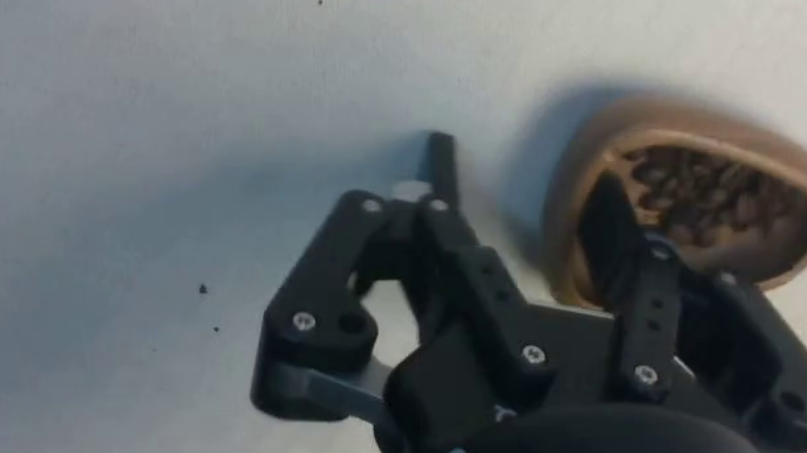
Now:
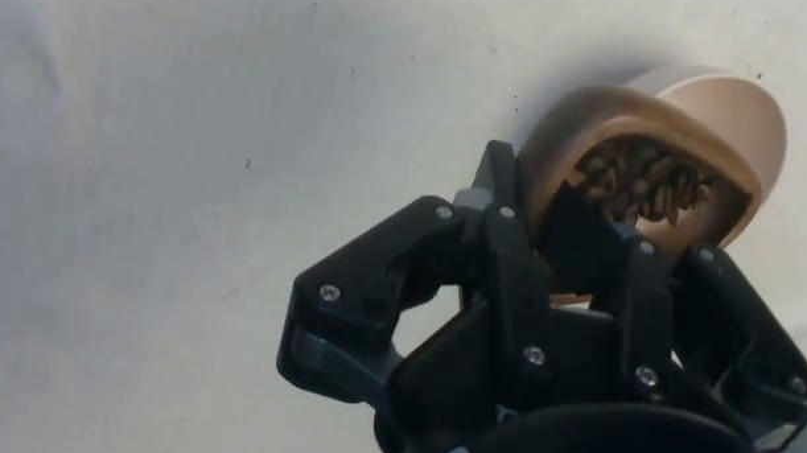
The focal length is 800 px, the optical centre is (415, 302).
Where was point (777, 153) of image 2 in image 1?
out of view
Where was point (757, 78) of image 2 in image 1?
out of view
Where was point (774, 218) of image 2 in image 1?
out of view
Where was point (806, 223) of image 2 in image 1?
out of view
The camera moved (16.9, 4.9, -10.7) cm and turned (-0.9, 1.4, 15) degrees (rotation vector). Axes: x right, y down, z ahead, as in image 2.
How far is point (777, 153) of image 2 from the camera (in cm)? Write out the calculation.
Same point in image 1: out of view, so can't triangulate
Depth by eye ≈ 44.0 cm
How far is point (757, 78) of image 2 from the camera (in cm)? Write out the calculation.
Same point in image 1: out of view, so can't triangulate
Depth by eye ≈ 47.3 cm
